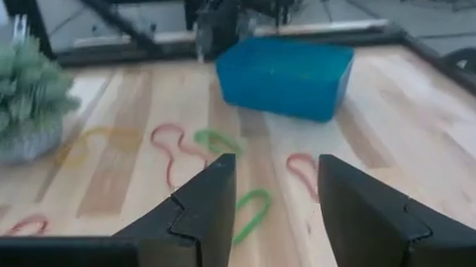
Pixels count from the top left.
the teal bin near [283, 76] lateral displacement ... 3.8 centimeters right
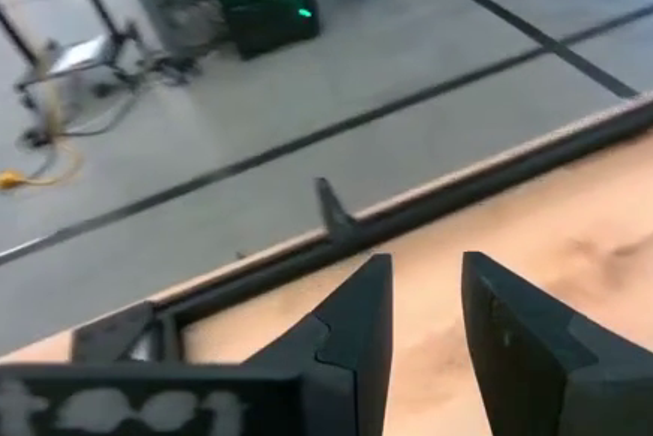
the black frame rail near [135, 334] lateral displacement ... 19.4 centimeters left
